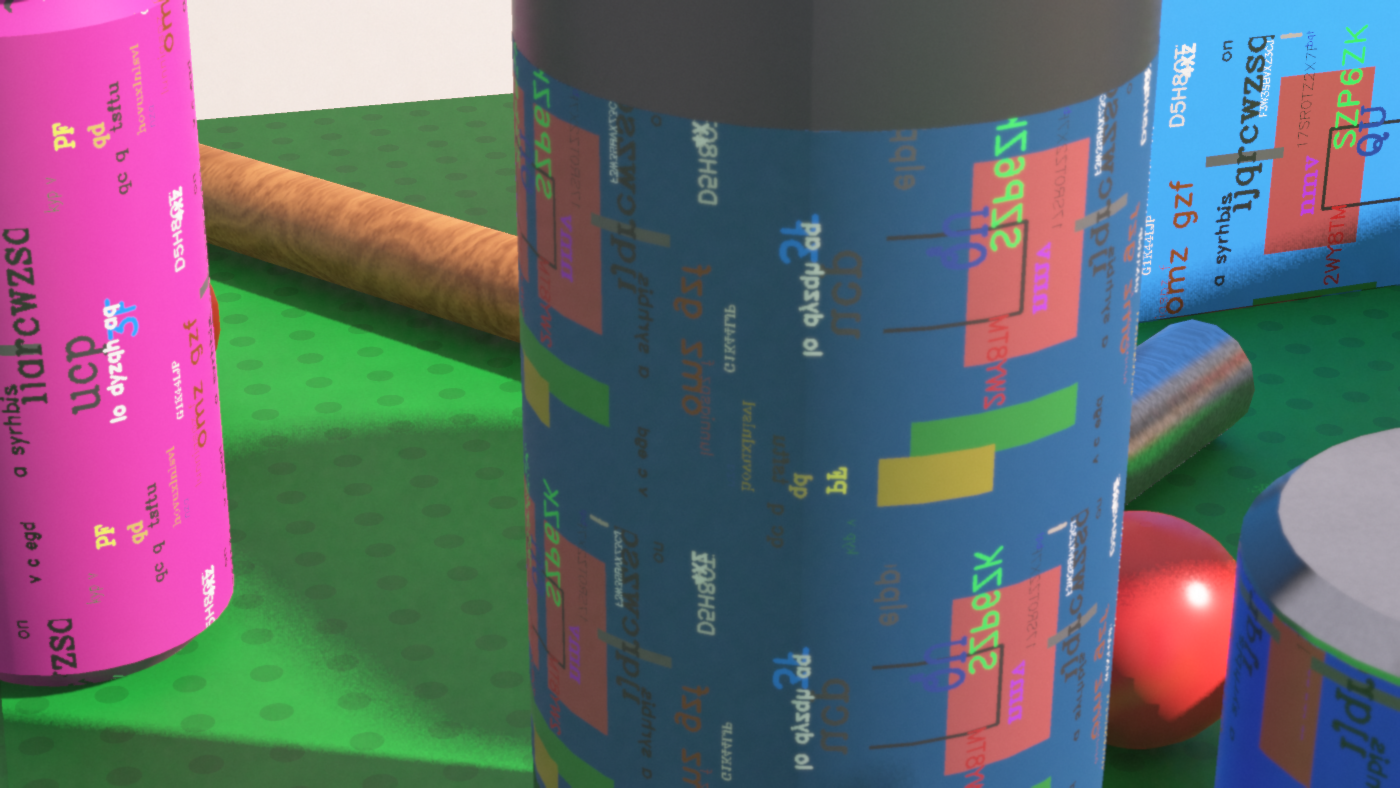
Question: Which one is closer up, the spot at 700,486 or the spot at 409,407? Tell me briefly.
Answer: Looks like the spot at 700,486.

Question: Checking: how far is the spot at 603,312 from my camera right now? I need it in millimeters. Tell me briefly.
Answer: It's 347 millimetres away.

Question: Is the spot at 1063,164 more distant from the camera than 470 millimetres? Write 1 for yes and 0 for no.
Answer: 0

